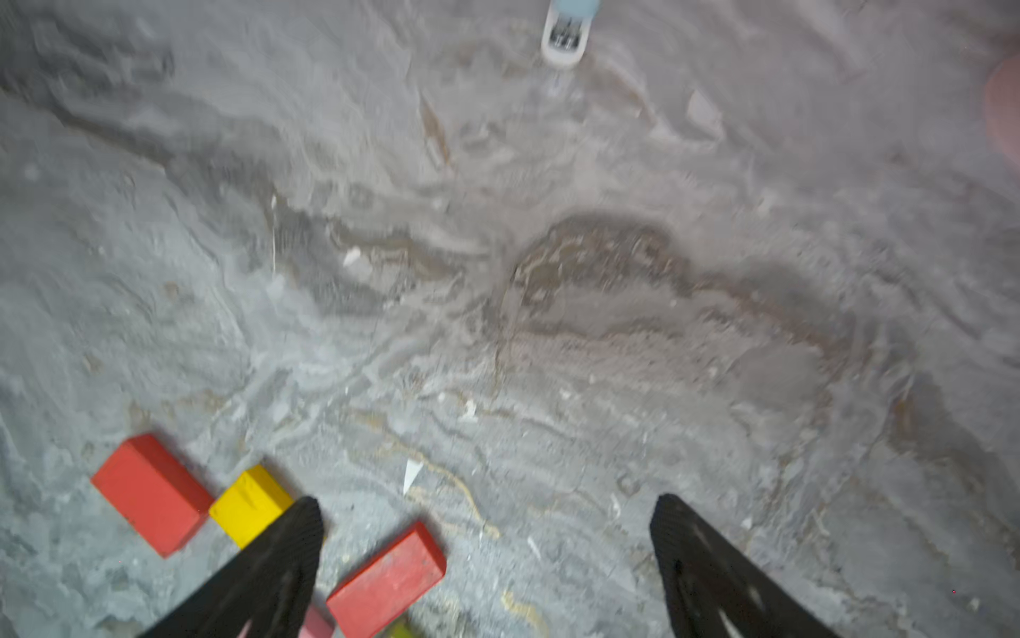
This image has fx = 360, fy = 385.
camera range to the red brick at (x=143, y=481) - 20.0 cm
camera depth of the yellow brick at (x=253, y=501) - 20.0 cm
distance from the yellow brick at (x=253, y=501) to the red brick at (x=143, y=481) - 6.3 cm
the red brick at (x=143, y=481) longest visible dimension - 6.3 cm
